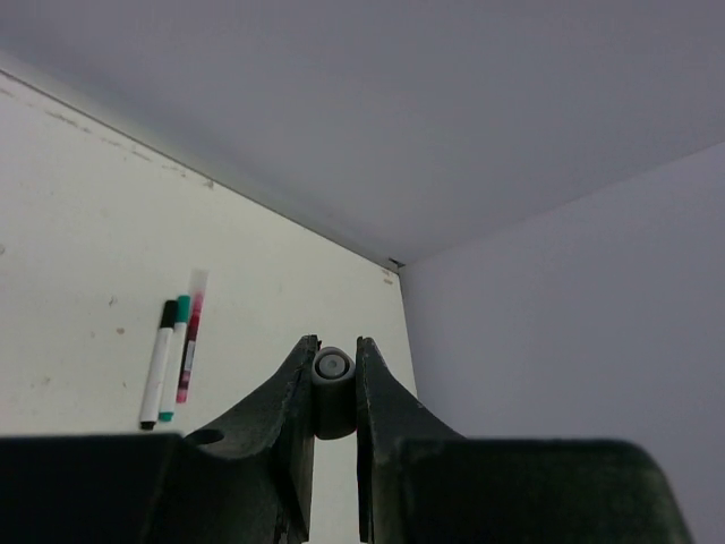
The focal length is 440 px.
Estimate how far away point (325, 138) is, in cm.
54.9
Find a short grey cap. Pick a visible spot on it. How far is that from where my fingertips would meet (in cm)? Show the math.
Where the fingertips would meet: at (345, 348), depth ≈ 14.8 cm
Short grey cap: at (333, 391), depth ≈ 11.9 cm
Ahead = object depth - fingertip depth = 11.9 - 14.8 = -2.9 cm
Right of the fingertips ≈ -0.1 cm
Down from the fingertips ≈ 0.7 cm
Total distance = √(ahead² + right² + down²) = √((-2.9)² + (-0.1)² + 0.7²) = 3.0 cm
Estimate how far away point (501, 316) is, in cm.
80.2
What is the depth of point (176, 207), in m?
0.480
